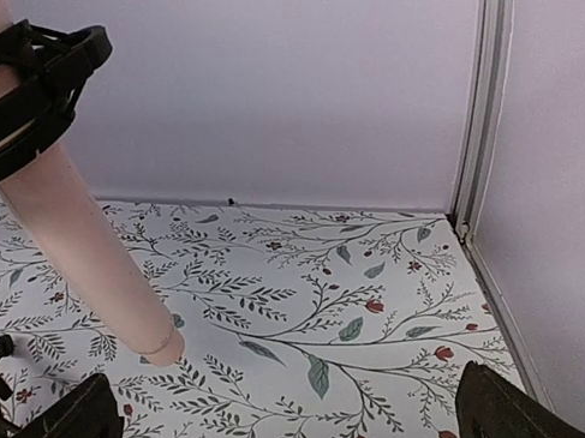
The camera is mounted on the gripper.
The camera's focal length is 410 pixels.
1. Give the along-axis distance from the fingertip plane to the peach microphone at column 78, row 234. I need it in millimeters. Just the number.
64
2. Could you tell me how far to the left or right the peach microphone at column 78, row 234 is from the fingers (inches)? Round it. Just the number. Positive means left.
3
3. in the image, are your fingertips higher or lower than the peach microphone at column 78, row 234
lower
